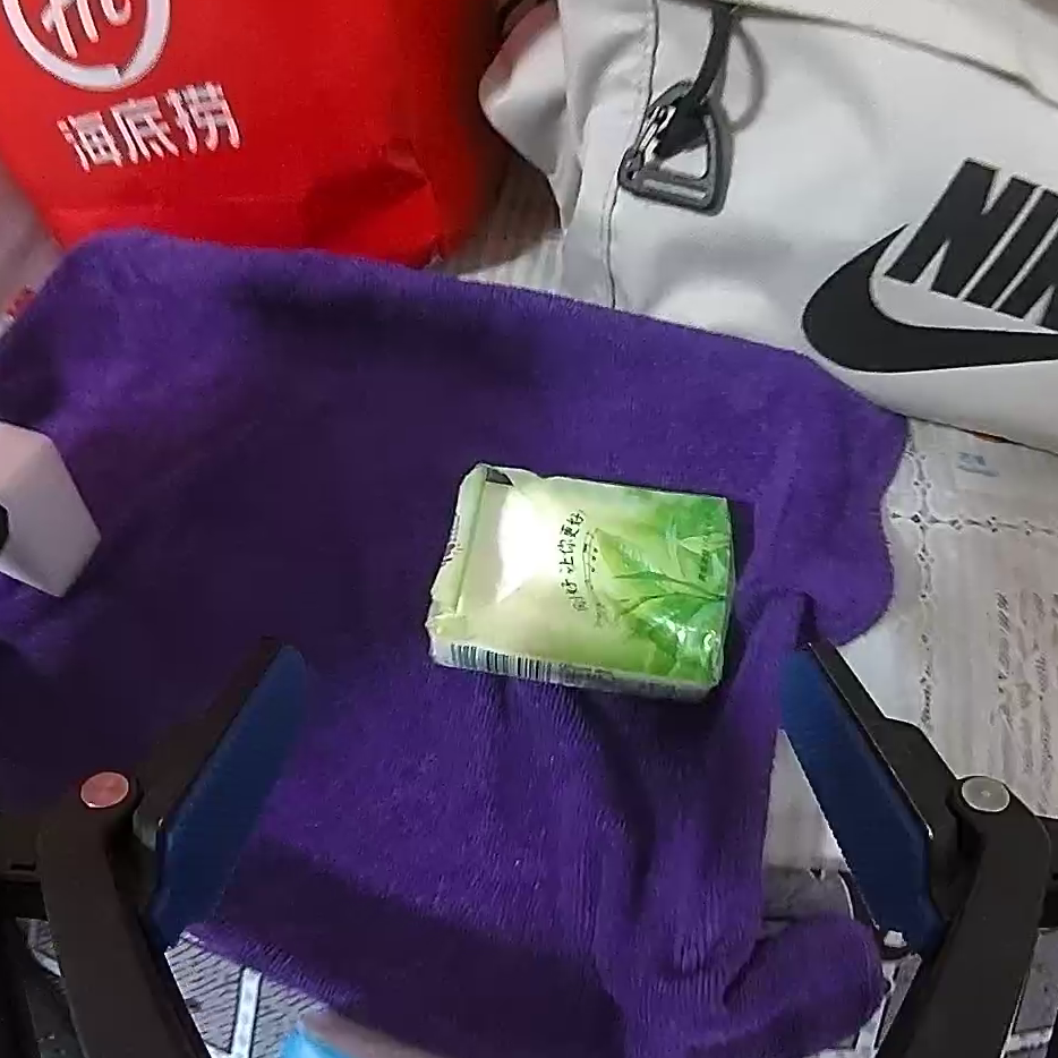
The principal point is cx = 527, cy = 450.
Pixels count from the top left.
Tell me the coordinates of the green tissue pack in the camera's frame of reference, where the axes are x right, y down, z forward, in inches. 0.3, 1.2, 6.9
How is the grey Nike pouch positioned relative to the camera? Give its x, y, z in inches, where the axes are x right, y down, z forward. 3.2, -3.9, 6.3
